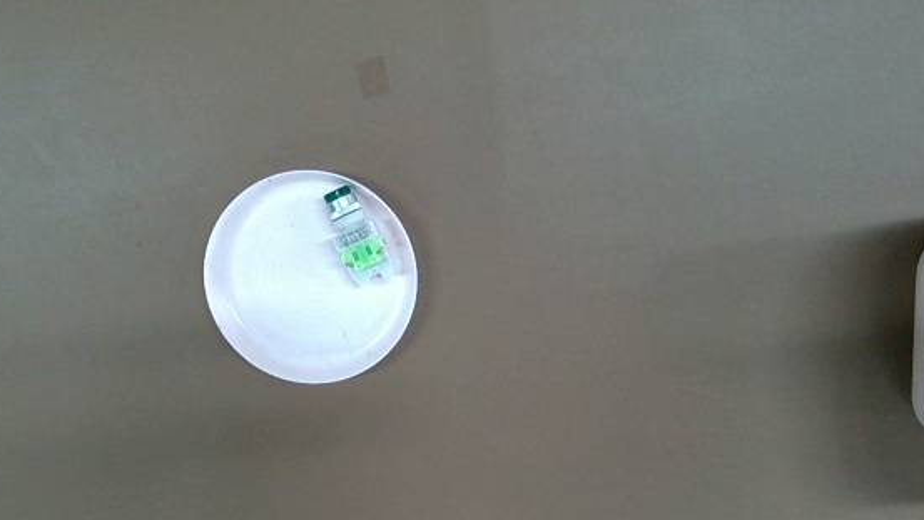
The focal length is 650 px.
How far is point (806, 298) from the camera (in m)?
0.554
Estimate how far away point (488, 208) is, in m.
0.553
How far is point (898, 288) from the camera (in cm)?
54.9
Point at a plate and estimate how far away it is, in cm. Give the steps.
Location: (289, 308)
Edges: (204, 276), (416, 276)
Apparent span = 416 - 204 = 212 px
True span ≈ 18.6 cm
Distance from the camera = focal length · true span / apparent span = 650 · 18.6 / 212 = 57.0 cm
